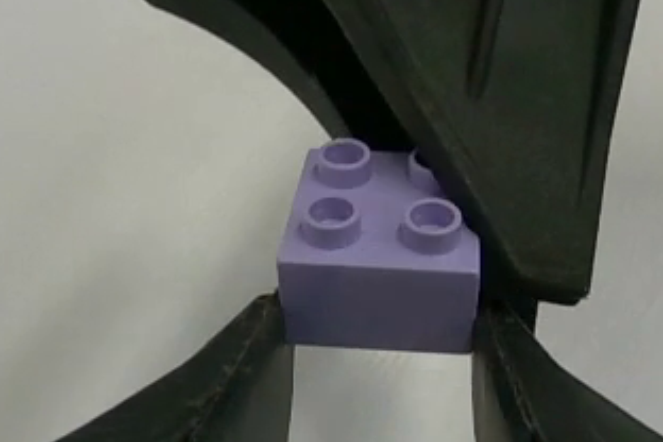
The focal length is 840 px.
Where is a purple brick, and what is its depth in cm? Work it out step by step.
Pixel: (377, 262)
Edge pixels: (284, 240), (479, 251)
Apparent size = √((479 − 284)² + (251 − 240)²) = 195 px
Real size ≈ 3.1 cm
Depth = focal length × real size / apparent size = 840 × 3.1 / 195 = 13.4 cm
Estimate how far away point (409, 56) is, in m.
0.138
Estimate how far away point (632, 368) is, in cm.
42.5
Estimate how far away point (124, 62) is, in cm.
45.4
